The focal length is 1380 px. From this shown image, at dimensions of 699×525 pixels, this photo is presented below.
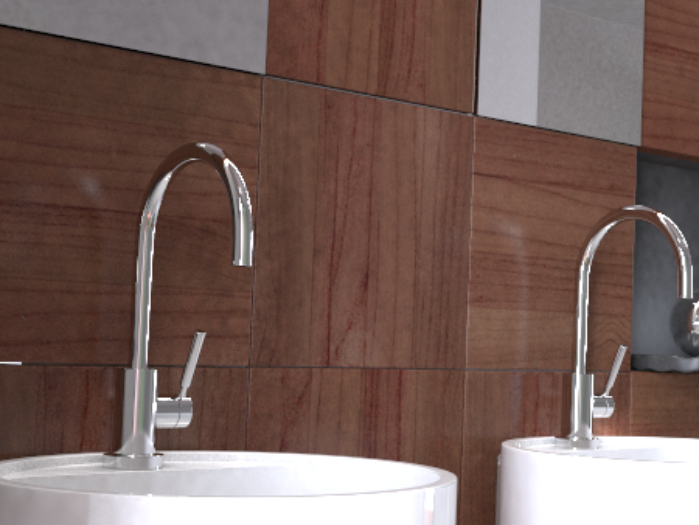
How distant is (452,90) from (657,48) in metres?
0.41

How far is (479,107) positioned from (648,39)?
36 centimetres

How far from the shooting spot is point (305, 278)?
1.56 m

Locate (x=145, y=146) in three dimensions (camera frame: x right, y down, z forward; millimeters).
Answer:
(-206, -118, 1439)

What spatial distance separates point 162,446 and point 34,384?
154 millimetres

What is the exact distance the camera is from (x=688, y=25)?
199 centimetres

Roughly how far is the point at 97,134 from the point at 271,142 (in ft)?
0.68

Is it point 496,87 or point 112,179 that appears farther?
point 496,87

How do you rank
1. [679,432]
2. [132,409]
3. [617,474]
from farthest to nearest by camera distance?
[679,432], [617,474], [132,409]

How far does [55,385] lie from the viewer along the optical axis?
1.38 meters

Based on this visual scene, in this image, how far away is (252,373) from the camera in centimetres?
151

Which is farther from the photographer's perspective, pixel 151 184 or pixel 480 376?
pixel 480 376

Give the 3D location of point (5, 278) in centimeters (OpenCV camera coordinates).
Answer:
(-32, 2, 135)

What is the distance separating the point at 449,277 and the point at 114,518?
2.39ft

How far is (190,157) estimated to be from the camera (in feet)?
4.31

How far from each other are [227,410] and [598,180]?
654mm

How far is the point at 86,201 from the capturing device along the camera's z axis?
1398 mm

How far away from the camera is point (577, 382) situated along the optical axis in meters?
1.74

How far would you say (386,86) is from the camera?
1.63 m

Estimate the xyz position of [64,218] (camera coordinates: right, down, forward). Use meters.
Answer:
(-0.27, -0.04, 1.38)

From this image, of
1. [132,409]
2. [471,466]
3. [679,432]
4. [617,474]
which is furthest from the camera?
[679,432]

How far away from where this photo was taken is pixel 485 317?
1726mm

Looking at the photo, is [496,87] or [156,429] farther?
[496,87]
